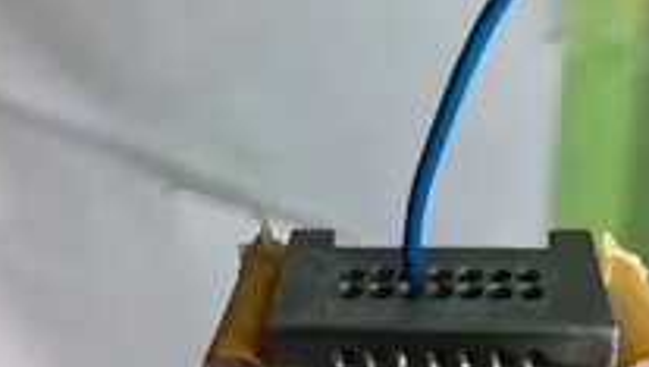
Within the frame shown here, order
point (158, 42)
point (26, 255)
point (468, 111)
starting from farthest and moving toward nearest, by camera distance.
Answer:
point (26, 255) > point (158, 42) > point (468, 111)

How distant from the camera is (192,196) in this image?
0.45 m

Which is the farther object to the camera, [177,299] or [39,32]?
[177,299]

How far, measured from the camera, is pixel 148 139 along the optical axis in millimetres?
447

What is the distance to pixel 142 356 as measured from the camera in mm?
544

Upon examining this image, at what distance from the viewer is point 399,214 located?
0.39 meters

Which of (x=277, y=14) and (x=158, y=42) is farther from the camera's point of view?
(x=158, y=42)

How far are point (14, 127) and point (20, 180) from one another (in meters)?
0.03

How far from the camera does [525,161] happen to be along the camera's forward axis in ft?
1.14

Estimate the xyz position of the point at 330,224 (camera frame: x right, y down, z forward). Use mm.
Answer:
(3, 18, 413)

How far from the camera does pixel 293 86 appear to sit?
0.39m

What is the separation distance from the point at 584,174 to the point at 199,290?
220 millimetres

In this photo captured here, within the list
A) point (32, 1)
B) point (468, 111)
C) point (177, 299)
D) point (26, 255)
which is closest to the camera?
point (468, 111)

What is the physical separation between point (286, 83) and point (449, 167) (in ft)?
0.25

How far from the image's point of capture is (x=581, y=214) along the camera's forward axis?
347 mm

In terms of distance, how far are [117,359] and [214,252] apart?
0.13 meters

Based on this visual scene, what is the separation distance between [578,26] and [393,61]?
0.246 feet

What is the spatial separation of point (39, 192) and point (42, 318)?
97mm

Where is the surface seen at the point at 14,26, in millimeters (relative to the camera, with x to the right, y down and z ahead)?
(-144, -74, 460)

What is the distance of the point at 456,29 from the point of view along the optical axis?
1.105 feet

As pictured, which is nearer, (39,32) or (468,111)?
(468,111)

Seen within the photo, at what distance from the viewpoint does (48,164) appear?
1.612 feet

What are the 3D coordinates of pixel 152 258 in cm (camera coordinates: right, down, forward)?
(-8.6, 3.7, 48.7)
